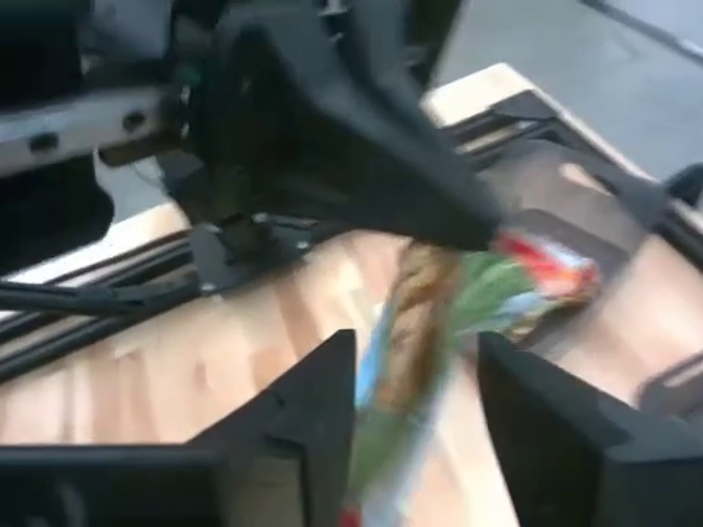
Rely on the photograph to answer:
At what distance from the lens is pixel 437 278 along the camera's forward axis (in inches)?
5.00

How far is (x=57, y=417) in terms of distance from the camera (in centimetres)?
46.8

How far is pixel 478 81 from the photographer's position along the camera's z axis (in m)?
0.637

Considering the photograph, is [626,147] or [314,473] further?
[626,147]

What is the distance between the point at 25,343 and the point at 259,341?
0.265 metres

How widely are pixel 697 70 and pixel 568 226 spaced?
77.14 inches

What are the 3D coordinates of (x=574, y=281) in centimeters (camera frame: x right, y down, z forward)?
(18.3, 1.5, 38.2)

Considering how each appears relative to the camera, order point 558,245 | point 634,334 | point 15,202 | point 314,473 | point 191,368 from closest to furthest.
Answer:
point 314,473
point 15,202
point 634,334
point 558,245
point 191,368

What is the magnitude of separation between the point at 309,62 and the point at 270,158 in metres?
0.029

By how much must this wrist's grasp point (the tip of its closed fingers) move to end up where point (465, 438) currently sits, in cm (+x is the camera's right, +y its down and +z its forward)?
(7.3, 11.7, 25.7)

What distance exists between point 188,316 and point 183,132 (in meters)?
0.406

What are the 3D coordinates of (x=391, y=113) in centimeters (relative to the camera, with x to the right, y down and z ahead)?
(1.0, -3.8, 11.9)

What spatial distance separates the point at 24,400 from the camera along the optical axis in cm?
49.1

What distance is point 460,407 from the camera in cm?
38.1

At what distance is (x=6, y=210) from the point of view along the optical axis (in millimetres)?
111

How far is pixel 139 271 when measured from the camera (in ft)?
1.777

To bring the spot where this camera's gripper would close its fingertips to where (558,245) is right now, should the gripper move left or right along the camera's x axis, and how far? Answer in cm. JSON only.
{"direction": "right", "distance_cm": 17.0}

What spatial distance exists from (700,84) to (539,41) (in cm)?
71.3

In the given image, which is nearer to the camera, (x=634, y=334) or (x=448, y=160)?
(x=448, y=160)

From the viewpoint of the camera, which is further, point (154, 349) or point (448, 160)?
point (154, 349)

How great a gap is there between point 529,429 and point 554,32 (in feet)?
8.434

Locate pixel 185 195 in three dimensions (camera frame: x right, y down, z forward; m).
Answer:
(-0.139, -0.057, 0.407)

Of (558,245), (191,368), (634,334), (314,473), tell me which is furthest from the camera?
(191,368)

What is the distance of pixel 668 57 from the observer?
6.262 feet

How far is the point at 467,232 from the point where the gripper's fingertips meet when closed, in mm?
34

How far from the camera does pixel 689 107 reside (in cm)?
170.1

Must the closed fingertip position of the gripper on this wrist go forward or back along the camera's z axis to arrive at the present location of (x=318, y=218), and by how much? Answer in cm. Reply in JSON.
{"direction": "forward", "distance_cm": 3.1}
